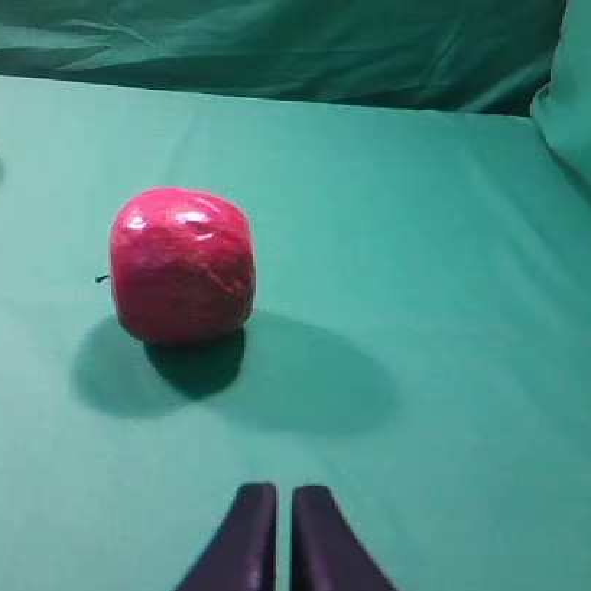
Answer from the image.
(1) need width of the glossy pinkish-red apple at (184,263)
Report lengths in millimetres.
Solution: About 68 millimetres.
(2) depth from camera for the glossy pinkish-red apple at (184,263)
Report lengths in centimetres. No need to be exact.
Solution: Somewhere near 32 centimetres.
